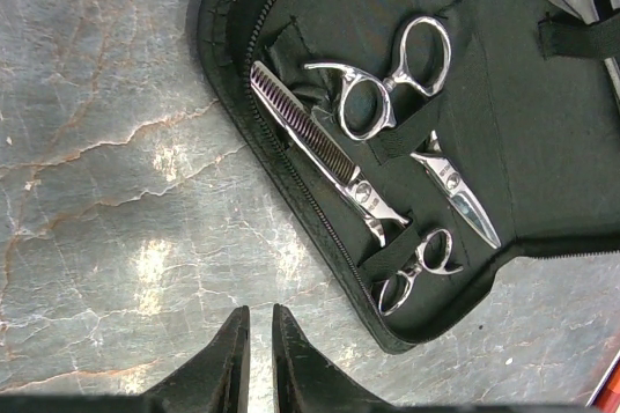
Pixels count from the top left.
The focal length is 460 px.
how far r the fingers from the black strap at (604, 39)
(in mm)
approx 176 mm
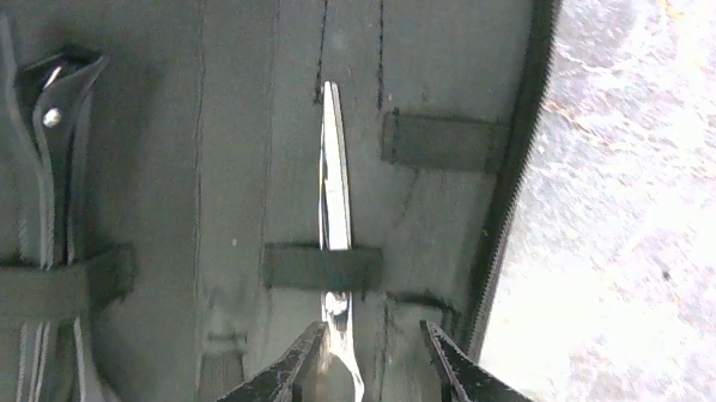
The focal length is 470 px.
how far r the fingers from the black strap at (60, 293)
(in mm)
approx 90 mm
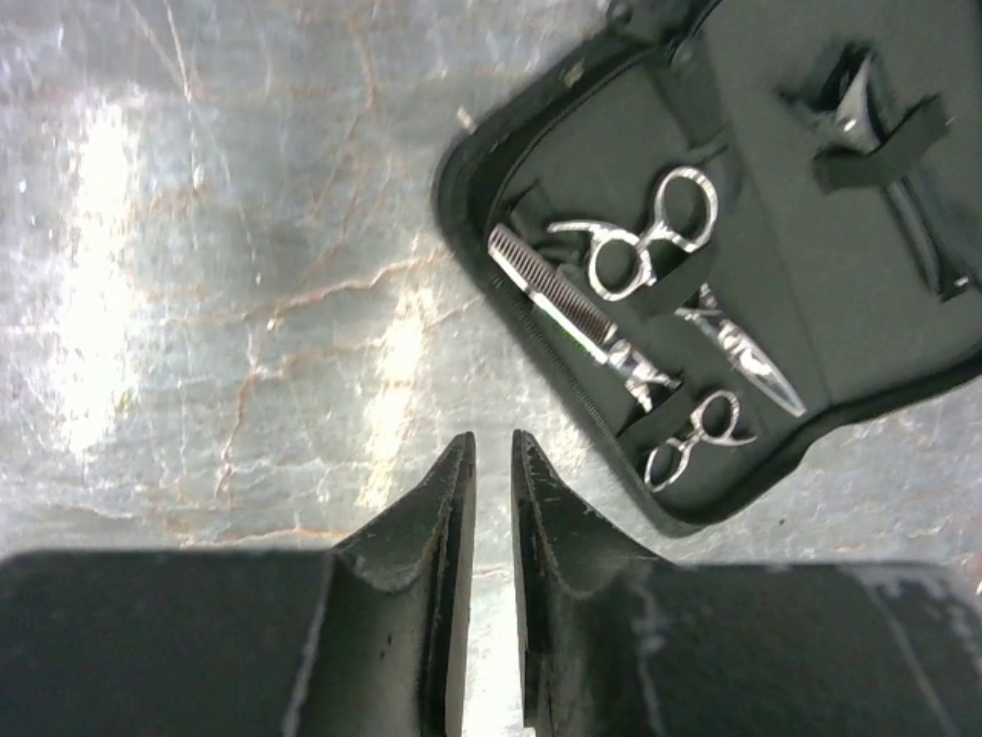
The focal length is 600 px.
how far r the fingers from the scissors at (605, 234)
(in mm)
approx 98 mm
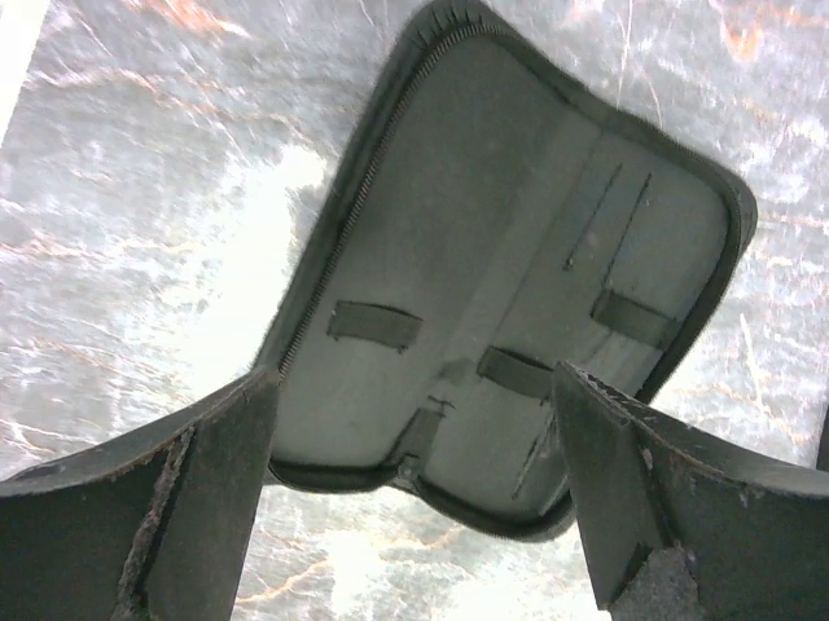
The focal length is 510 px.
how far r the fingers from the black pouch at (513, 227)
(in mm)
approx 113 mm
